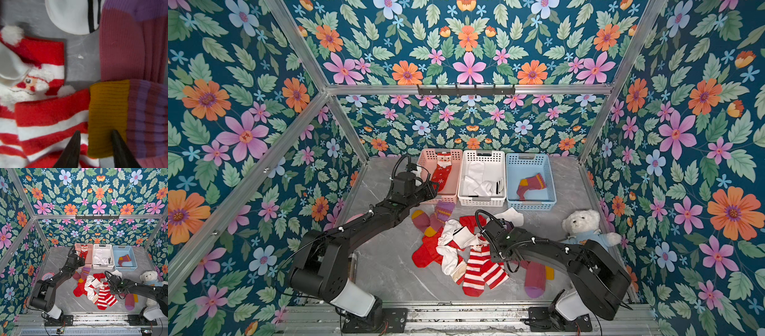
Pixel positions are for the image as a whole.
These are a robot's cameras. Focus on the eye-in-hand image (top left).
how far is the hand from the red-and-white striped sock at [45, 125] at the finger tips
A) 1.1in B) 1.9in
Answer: B)
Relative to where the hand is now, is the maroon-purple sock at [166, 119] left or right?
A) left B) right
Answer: B)
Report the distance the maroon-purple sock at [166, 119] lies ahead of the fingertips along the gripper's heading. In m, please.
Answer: 0.008m
